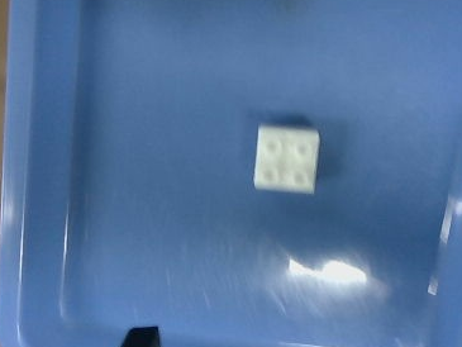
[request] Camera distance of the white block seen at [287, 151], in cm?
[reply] 31.3
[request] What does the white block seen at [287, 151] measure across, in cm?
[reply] 3.3
